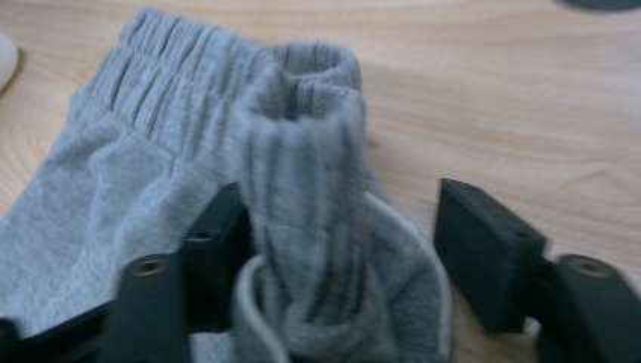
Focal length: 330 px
How distant is pixel (219, 304) from the ribbed waistband @ (303, 197)? Approximately 3.1 cm.
Which one is more distant from the lens: pixel (597, 303) or pixel (34, 136)? Pixel (34, 136).
Can you estimate how far pixel (410, 327) is from pixel (543, 283)? Approximately 3.3 cm.
